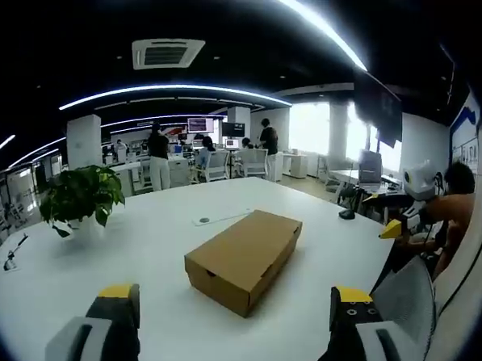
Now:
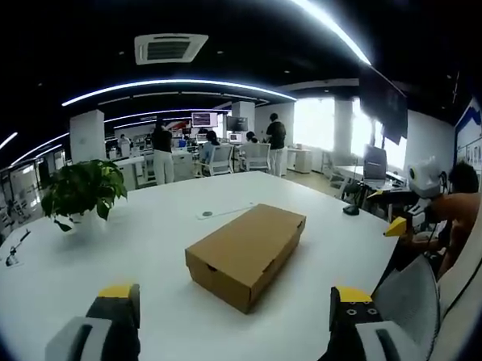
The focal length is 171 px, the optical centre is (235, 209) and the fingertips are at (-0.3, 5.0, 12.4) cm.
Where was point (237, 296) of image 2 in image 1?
[236, 301]
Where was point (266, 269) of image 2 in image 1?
[264, 274]
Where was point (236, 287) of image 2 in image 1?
[235, 292]
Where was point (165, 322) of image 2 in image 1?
[166, 326]
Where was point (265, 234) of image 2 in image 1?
[262, 240]
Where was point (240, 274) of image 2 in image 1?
[239, 279]
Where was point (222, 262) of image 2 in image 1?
[220, 267]
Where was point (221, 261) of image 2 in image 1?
[219, 266]
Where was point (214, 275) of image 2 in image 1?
[213, 280]
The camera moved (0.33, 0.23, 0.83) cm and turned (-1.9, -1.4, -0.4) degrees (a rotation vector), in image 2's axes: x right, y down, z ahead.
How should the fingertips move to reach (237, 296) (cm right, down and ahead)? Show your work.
Match in image 1: (236, 301)
Lens distortion: too large to triangulate
Depth ≈ 27.0 cm
Right of the camera ≈ 0.4 cm
Down from the camera ≈ 15.3 cm
Offset = (right, down, depth) − fingertips = (0.4, 15.3, 27.0) − (-0.3, 5.0, 12.4) = (0.7, 10.3, 14.6) cm
Between the fingers? no
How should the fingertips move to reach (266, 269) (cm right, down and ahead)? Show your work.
Match in image 1: (264, 274)
Lens distortion: small
Without the rotation = (264, 274) rotated by (1.9, 1.4, 0.4) degrees = (268, 268)
Shift in x = 268 − 266 = 2 px, too small to triangulate
Depth ≈ 27.8 cm
Right of the camera ≈ 5.2 cm
Down from the camera ≈ 10.3 cm
Offset = (right, down, depth) − fingertips = (5.2, 10.3, 27.8) − (-0.3, 5.0, 12.4) = (5.5, 5.3, 15.4) cm
Between the fingers? no
